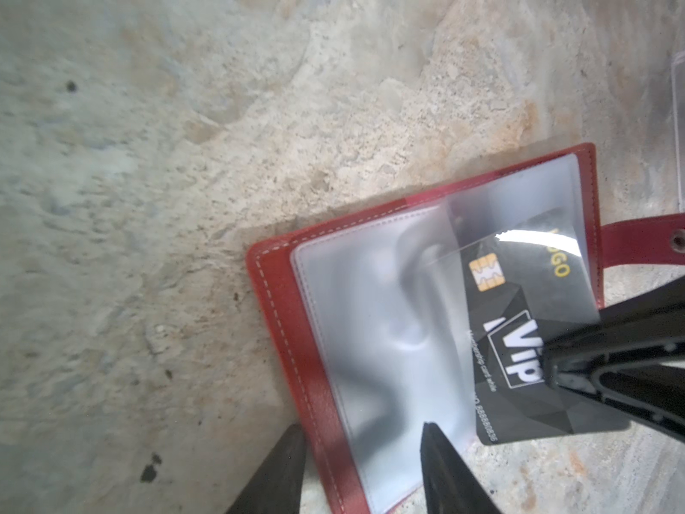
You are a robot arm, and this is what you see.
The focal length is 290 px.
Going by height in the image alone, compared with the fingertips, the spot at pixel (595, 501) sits lower.
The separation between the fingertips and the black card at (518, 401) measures 6.9 centimeters.
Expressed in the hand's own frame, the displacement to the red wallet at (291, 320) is 2.2 centimeters left, 3.5 centimeters up and 1.3 centimeters forward.
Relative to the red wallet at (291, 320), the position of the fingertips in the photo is lower.
